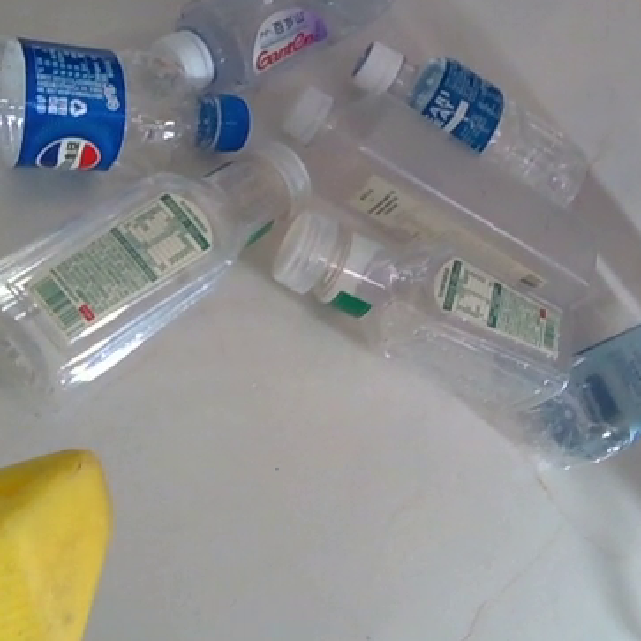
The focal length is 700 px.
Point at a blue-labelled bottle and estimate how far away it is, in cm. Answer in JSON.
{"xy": [514, 138], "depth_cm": 43.8}
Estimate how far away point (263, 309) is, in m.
0.358
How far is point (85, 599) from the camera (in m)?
0.089
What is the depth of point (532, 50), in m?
0.593
